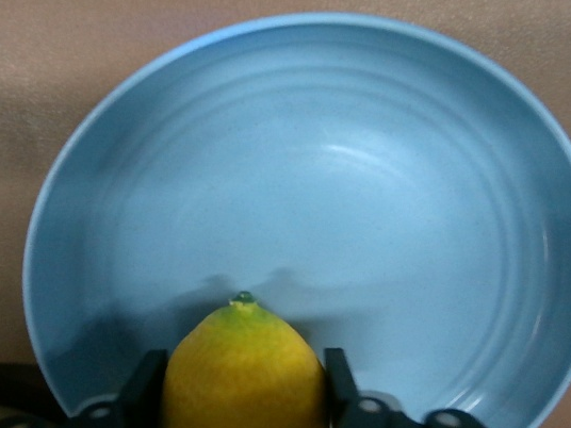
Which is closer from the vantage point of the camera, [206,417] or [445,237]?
[206,417]

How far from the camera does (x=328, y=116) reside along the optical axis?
14.0 cm

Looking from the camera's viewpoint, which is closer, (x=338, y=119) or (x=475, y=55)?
(x=475, y=55)

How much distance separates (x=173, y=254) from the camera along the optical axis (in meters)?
0.154

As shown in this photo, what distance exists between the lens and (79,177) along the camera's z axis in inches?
5.11

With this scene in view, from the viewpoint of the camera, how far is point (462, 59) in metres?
0.121

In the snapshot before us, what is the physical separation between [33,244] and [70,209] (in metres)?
0.016

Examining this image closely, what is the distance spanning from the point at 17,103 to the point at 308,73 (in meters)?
0.103

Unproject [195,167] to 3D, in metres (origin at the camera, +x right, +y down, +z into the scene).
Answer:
(-0.032, -0.016, 0.144)

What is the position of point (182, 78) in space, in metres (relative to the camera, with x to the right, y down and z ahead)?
(-0.032, -0.042, 0.127)

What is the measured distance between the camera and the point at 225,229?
0.501 ft

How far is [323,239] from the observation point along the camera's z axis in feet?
0.508

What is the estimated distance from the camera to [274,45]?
124 mm

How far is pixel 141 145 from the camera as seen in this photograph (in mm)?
136

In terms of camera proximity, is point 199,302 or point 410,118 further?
point 199,302

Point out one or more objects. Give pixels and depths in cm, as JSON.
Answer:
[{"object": "blue plate", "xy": [377, 202], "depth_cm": 15.1}, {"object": "lemon", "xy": [241, 383], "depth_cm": 12.0}]

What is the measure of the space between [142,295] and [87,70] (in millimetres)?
84
